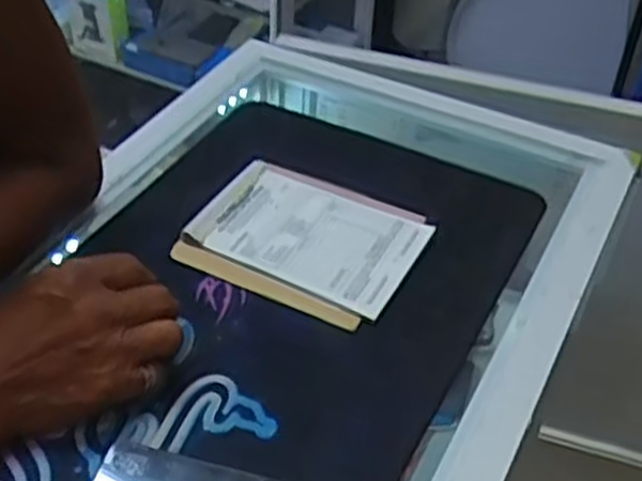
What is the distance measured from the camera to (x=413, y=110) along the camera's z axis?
0.822 meters

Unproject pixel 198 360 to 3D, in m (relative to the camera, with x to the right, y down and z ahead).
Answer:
(-0.083, 0.081, 0.560)

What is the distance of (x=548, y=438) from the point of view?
1.124 metres

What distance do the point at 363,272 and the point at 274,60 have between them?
35.2cm

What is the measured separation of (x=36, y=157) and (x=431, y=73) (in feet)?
1.391

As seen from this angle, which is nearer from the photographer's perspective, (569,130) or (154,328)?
(154,328)

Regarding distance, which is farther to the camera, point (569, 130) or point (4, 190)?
point (569, 130)

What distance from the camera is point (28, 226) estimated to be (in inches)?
24.54

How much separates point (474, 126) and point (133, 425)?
44.6 centimetres

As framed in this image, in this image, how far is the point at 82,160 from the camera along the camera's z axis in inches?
24.87

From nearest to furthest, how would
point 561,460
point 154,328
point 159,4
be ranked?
point 154,328 < point 561,460 < point 159,4

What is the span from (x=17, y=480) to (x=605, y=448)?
0.848 m

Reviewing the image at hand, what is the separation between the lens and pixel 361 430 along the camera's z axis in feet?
1.714

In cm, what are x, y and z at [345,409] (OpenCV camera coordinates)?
(1.5, 10.8, 53.1)

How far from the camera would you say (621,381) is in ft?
3.450

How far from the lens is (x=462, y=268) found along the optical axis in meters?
0.636

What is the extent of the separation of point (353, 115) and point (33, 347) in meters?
0.470

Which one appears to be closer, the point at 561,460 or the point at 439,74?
the point at 439,74

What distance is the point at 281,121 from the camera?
2.610 feet

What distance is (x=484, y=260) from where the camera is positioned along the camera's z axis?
0.639 meters

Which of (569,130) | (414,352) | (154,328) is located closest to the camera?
(154,328)

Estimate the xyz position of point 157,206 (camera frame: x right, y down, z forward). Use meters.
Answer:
(-0.141, -0.029, 0.717)

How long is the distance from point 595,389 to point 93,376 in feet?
2.499
